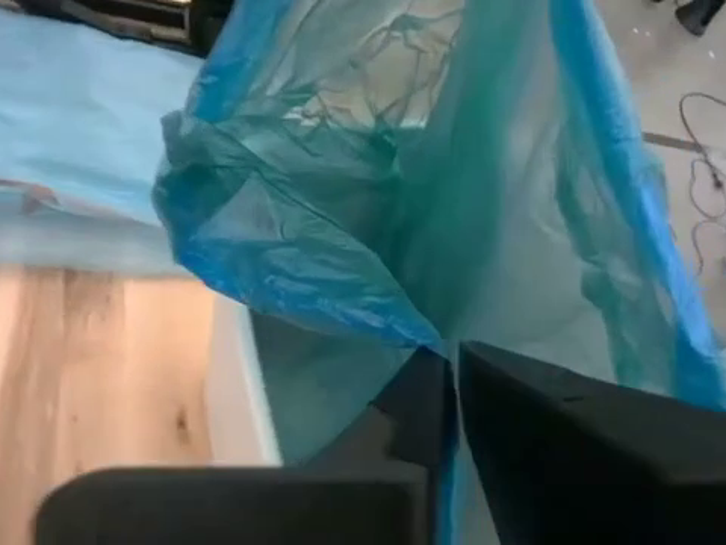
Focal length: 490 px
> how far past the surface at 215,188 is the surface at 97,24, depth-wise
Answer in a sentence.
The surface at 97,24 is more remote from the camera than the surface at 215,188 by 33.5 cm.
> Say which is nearer to the lens: the surface at 543,424 or the surface at 73,282. Answer in a sentence.
Between the surface at 543,424 and the surface at 73,282, the one more in the foreground is the surface at 543,424.
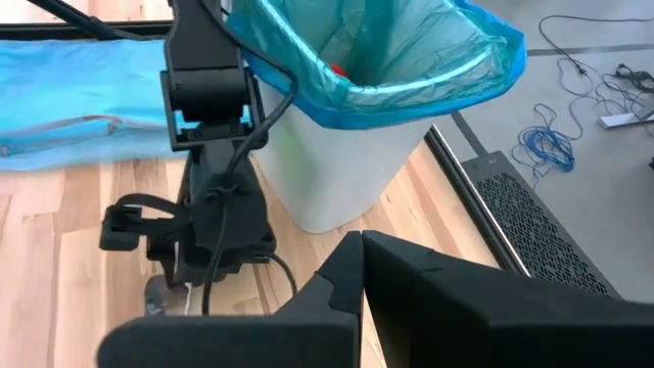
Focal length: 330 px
> how far past the surface at 253,324 is the surface at 308,125, depth-wise
Answer in a sentence.
The surface at 308,125 is more remote from the camera than the surface at 253,324 by 28.0 cm.
> Say which is nearer to the lens: the surface at 148,127 or the surface at 238,256. Answer in a sentence.
Between the surface at 148,127 and the surface at 238,256, the one more in the foreground is the surface at 238,256.
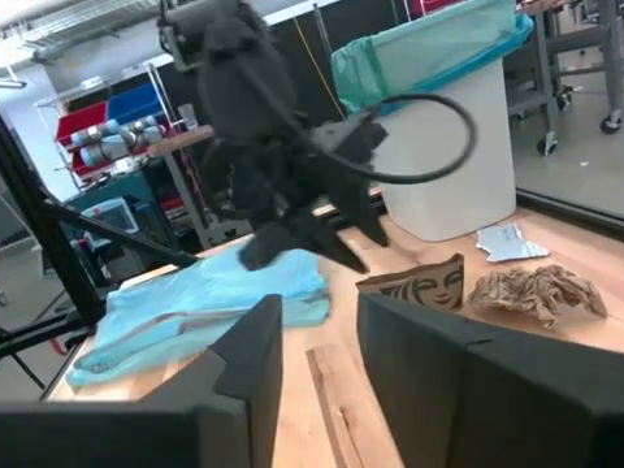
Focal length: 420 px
> how far past the surface at 482,248 is the surface at 143,222, depth-wise
Answer in a sentence.
The surface at 143,222 is more remote from the camera than the surface at 482,248 by 209.3 cm.
> Say which is nearer to the lens: the surface at 494,108 or the surface at 550,146. Answer in a sentence.
Between the surface at 494,108 and the surface at 550,146, the one more in the foreground is the surface at 494,108.
